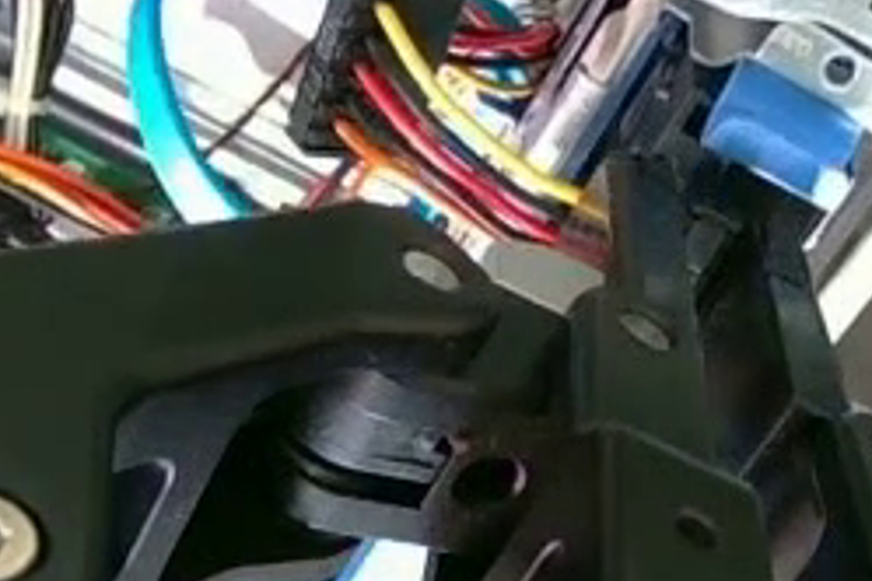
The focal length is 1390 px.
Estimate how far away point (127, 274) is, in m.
0.094
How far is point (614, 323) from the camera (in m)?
0.121
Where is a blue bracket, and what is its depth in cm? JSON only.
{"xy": [779, 124], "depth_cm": 15.0}
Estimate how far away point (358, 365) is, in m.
0.105
